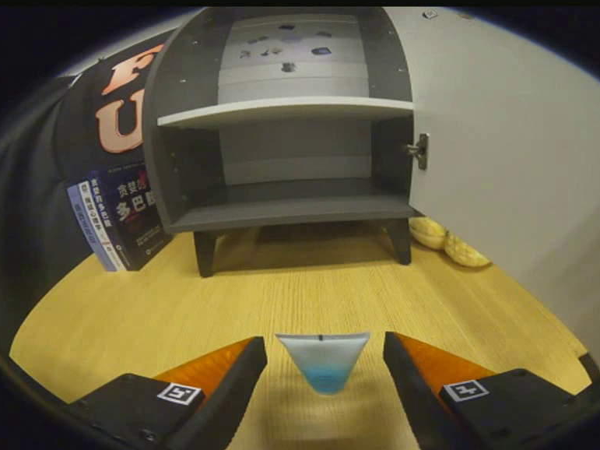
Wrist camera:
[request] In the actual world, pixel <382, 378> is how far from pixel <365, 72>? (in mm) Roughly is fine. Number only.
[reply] 720
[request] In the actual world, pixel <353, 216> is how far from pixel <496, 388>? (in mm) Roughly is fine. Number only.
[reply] 333
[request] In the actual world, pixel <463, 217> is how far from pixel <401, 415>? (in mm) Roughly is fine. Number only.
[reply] 252
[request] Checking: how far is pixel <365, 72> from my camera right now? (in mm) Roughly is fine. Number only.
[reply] 533
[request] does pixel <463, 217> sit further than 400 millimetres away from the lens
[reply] No
